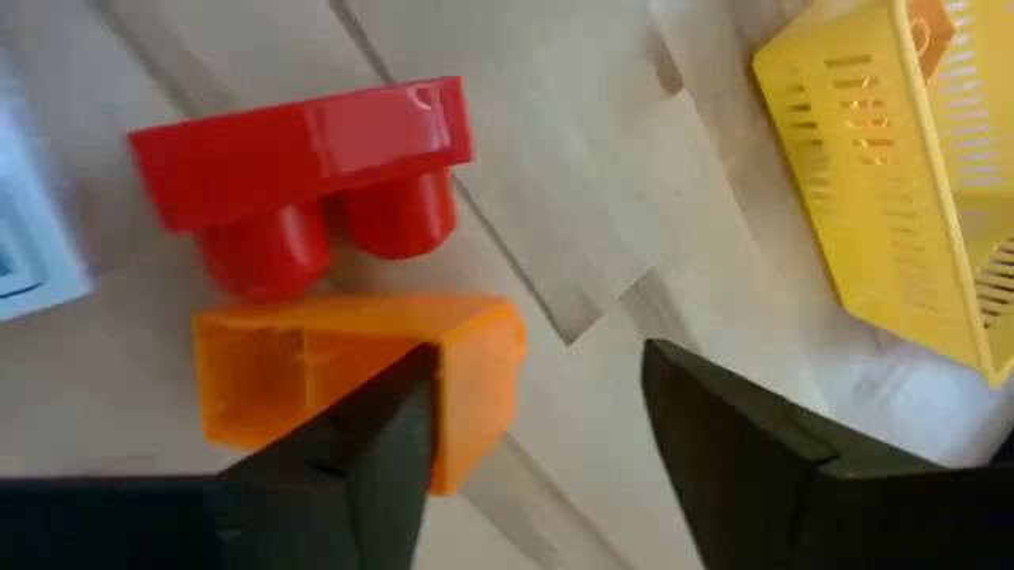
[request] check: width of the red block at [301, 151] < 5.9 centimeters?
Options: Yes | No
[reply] Yes
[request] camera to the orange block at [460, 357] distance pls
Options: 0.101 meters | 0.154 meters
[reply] 0.101 meters
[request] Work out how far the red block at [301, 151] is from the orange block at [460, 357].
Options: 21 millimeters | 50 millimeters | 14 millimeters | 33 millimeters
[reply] 50 millimeters
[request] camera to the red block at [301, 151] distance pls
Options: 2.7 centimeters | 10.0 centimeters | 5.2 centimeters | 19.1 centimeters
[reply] 10.0 centimeters
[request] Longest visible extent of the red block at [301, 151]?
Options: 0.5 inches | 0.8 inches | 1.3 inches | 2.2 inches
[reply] 2.2 inches
